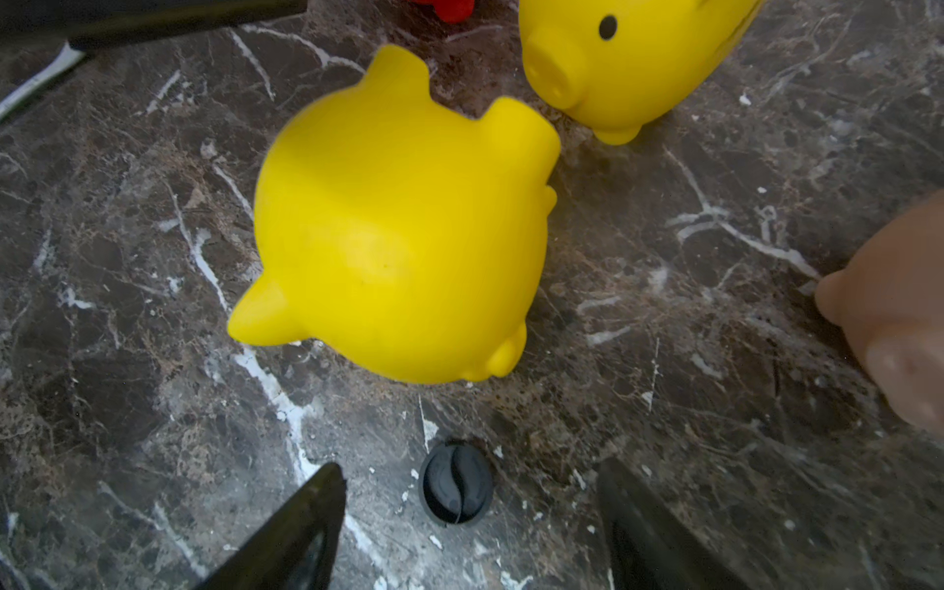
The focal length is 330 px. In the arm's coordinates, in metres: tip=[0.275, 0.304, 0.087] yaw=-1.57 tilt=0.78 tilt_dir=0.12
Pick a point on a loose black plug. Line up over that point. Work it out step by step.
Loose black plug: pixel (456, 482)
Going straight down, the gripper lands at: (488, 450)
Gap right in the image: about -0.016 m
Gap up in the image: about -0.014 m
Image right, in the arm's axes = (cos(yaw), sin(yaw)) = (cos(-1.57), sin(-1.57)) = (0.001, -1.000)
Image up, in the arm's axes = (-sin(yaw), cos(yaw)) = (1.000, 0.001)
Move = gap right * image right + gap up * image up = -0.016 * (0.001, -1.000) + (-0.014) * (1.000, 0.001) = (-0.014, 0.016) m
Target = tip + move = (0.275, 0.304) + (-0.014, 0.016) = (0.261, 0.320) m
Length of the move = sqrt((-0.014)^2 + 0.016^2) = 0.021 m
Lined up before the move (within 0.02 m)? 0.021 >= 0.02, so no
